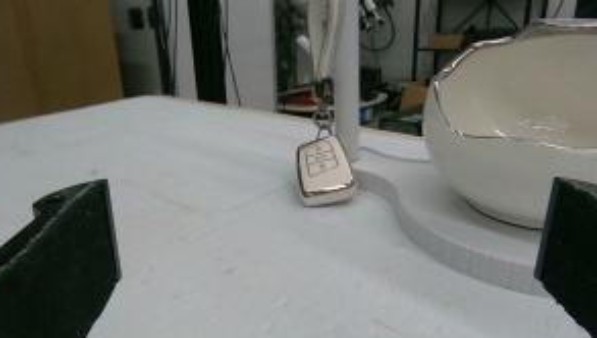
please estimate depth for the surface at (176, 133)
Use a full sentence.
The range from the camera to the surface at (176, 133) is 518 mm.
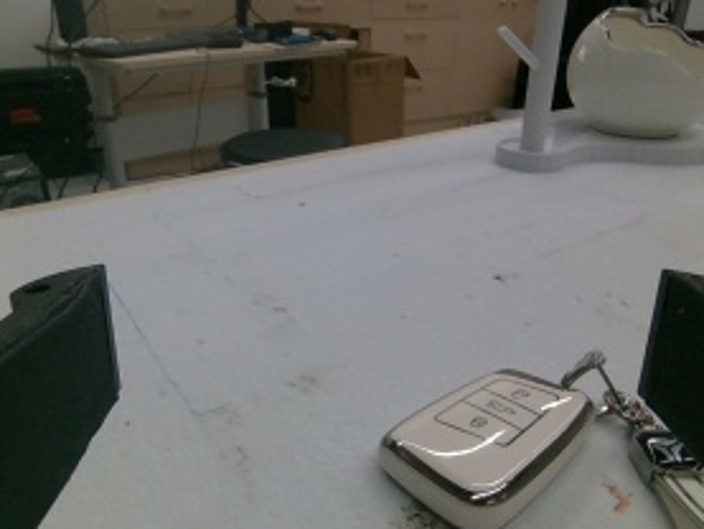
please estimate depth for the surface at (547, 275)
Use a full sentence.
The range from the camera to the surface at (547, 275) is 294 mm.
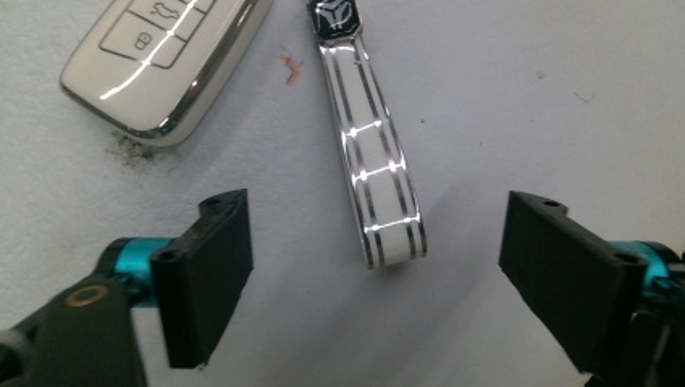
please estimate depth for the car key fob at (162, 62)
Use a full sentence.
The range from the camera to the car key fob at (162, 62) is 103 mm.
